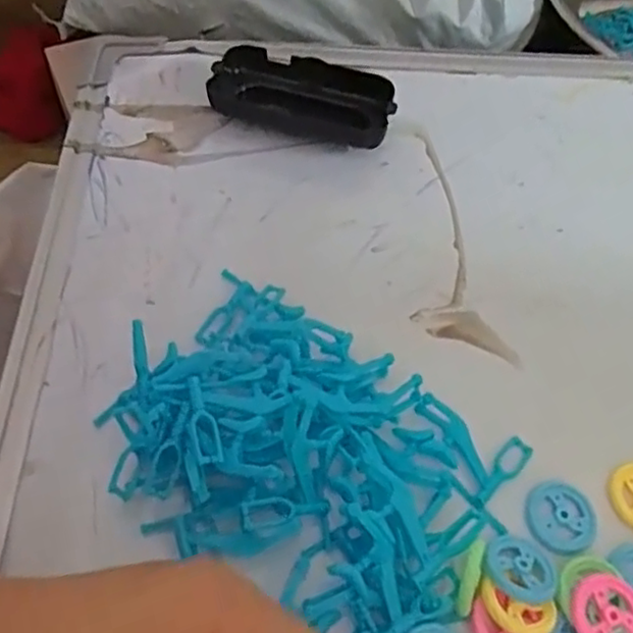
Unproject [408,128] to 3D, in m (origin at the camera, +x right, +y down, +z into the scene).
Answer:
(0.059, -0.121, 0.430)

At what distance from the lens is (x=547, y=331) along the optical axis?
362 millimetres

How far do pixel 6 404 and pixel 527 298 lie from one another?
0.876ft

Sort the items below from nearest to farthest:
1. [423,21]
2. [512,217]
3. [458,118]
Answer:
[512,217]
[458,118]
[423,21]

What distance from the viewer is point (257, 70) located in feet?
1.397

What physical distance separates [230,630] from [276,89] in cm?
32.8

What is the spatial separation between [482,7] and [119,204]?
419 millimetres

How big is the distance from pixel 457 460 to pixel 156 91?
0.289 meters

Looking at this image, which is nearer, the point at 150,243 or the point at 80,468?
the point at 80,468

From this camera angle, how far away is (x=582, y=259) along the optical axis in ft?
1.272

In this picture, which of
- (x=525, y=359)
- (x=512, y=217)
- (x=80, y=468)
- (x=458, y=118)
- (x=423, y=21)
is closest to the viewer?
(x=80, y=468)

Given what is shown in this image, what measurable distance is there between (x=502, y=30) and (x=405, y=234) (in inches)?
13.86

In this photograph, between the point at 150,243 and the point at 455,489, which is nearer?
the point at 455,489

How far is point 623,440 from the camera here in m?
0.331

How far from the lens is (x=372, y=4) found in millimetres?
635

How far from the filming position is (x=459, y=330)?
1.173 ft

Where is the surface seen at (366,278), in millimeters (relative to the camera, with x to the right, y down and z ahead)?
(27, -21, 369)

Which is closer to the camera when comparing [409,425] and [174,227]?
[409,425]

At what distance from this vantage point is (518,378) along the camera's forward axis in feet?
1.130

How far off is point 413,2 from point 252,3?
0.152 metres

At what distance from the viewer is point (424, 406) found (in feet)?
1.060

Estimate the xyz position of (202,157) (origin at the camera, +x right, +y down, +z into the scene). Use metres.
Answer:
(-0.069, -0.096, 0.404)

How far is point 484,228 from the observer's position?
392 millimetres
